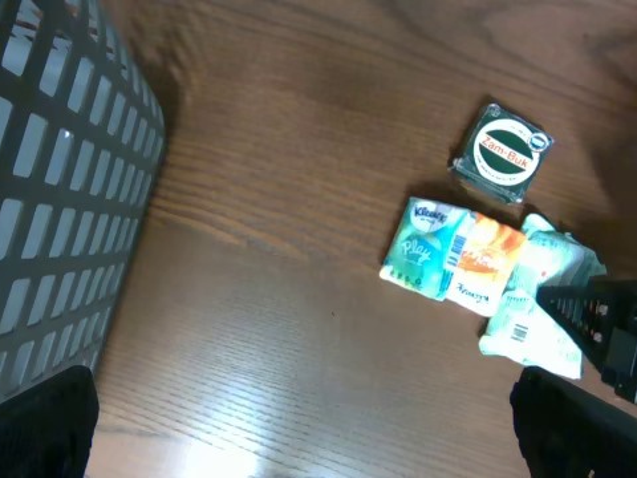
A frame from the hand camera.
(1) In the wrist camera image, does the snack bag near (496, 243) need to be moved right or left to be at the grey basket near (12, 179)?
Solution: left
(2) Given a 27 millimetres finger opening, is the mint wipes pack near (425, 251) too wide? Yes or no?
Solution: yes
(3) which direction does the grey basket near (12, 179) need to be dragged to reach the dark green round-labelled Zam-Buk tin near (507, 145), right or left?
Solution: right
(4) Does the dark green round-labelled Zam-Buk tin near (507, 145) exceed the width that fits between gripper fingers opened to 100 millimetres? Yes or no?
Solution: no
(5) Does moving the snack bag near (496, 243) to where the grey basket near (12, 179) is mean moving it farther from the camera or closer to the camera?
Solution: closer
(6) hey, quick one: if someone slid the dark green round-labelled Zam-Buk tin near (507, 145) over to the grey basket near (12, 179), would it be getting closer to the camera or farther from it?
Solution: closer
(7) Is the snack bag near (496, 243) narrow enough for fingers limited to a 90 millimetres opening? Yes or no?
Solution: yes
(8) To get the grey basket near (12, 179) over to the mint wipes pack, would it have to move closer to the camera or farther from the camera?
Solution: farther
